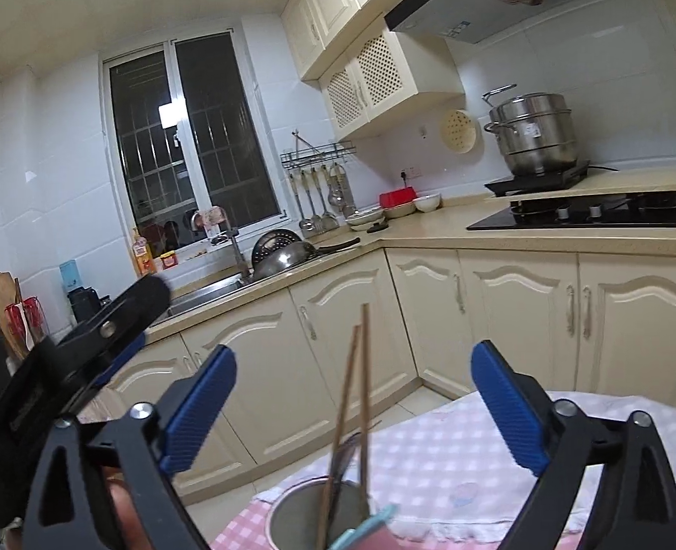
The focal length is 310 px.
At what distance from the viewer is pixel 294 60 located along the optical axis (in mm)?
1563

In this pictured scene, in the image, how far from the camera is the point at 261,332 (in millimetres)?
1086

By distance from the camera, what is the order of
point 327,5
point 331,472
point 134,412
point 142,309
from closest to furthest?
point 134,412 → point 142,309 → point 331,472 → point 327,5

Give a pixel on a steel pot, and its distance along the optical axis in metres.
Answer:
(533,133), 0.705 metres

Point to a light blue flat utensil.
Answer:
(360, 533)

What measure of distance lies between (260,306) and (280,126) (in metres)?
1.090

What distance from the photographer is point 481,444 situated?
28.4 cm

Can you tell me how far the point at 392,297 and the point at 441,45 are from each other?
1209 mm

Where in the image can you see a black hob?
(594, 213)

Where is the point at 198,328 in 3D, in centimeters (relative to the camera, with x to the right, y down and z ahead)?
(-48.0, 18.8, 98.9)

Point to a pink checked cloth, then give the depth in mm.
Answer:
[453, 463], 277 mm

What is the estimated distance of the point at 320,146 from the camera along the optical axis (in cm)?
171.3

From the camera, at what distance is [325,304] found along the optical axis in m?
1.185

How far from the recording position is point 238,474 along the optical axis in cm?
107.9

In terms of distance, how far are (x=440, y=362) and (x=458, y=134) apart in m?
1.057

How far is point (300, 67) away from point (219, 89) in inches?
19.62

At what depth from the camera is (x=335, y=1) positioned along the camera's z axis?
1.026 metres

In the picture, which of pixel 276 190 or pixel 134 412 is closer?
pixel 134 412

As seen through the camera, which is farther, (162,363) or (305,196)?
(305,196)

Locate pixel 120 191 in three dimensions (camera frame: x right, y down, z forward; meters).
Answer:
(-1.179, -0.425, 1.330)

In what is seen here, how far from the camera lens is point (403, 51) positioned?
1.020m
